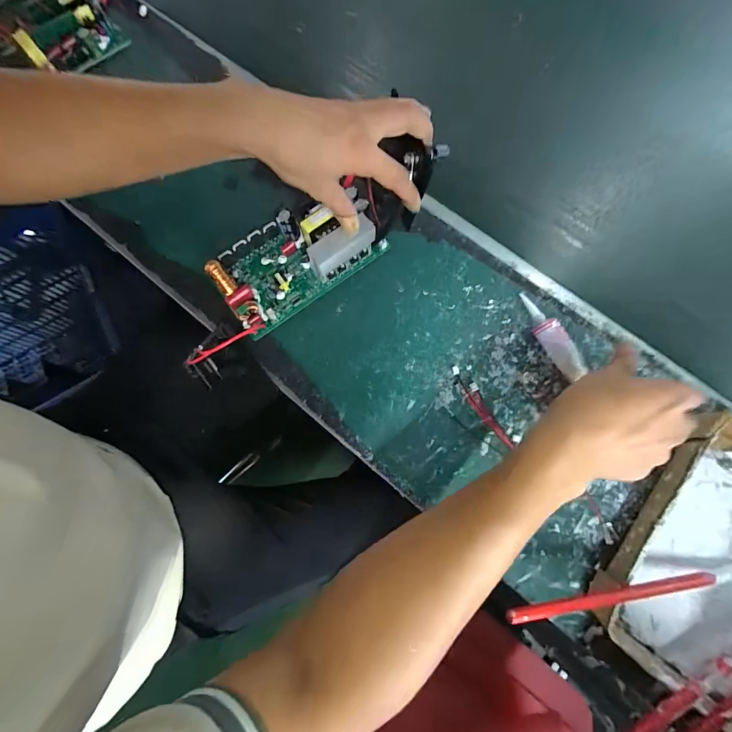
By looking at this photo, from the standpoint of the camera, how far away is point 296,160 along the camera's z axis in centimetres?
27.8

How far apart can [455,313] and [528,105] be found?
1012 mm

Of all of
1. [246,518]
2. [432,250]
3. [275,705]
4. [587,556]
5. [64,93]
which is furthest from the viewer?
[246,518]

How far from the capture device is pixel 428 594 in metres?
0.232

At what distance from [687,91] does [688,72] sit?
0.134ft

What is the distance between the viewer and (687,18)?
754 mm

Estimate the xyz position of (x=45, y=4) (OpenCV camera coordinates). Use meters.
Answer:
(-0.422, -0.477, 0.473)

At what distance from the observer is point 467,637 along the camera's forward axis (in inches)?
31.19

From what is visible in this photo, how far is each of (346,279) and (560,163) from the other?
3.500 feet

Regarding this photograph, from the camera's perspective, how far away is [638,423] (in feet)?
0.787

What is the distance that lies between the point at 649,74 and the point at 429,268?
3.079 feet

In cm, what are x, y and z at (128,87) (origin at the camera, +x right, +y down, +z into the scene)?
(-17.0, -19.9, 25.6)

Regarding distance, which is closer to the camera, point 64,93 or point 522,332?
point 64,93

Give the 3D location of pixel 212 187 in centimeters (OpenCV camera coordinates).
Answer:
(-18.5, -21.6, 43.3)

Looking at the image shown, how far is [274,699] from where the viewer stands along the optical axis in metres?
0.200

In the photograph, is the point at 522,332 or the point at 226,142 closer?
the point at 226,142

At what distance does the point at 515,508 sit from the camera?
24.0 centimetres

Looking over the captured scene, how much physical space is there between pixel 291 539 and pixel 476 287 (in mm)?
425

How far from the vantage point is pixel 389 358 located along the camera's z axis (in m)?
0.393

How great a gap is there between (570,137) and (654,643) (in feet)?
3.947

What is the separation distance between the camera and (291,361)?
39.1 cm

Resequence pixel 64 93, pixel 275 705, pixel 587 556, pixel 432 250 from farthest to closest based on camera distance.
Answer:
pixel 432 250
pixel 587 556
pixel 64 93
pixel 275 705

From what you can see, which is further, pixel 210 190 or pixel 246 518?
pixel 246 518
